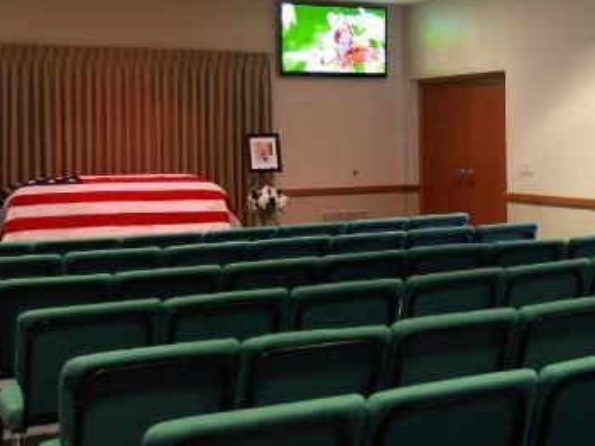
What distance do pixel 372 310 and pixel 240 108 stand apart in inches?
279

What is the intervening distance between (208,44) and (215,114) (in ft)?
2.53

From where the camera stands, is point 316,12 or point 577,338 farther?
point 316,12

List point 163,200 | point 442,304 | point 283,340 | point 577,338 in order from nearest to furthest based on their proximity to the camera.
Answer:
point 283,340 → point 577,338 → point 442,304 → point 163,200

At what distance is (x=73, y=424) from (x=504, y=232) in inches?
194

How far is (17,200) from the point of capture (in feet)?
29.9

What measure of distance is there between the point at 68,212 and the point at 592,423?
6921 millimetres

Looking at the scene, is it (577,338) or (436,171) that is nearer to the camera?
(577,338)

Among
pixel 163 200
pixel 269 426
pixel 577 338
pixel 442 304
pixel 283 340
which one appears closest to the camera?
pixel 269 426

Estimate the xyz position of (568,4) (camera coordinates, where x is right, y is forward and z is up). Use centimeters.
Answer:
(267, 965, 216)

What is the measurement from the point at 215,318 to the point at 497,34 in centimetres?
733

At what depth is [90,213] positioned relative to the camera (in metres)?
9.23

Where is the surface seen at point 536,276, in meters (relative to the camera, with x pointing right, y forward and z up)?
(1.21, 4.95, -0.27)

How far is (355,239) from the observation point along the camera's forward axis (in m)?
6.85

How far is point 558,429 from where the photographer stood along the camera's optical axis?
285 centimetres

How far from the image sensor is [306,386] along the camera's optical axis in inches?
132

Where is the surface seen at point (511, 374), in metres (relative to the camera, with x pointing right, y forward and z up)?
(0.59, 2.71, -0.42)

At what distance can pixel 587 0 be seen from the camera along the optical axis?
9.43 metres

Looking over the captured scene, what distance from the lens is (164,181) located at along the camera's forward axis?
390 inches

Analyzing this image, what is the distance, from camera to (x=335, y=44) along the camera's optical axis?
11.8 meters

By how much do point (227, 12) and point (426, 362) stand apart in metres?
8.39

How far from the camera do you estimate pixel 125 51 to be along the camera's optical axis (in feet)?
35.5
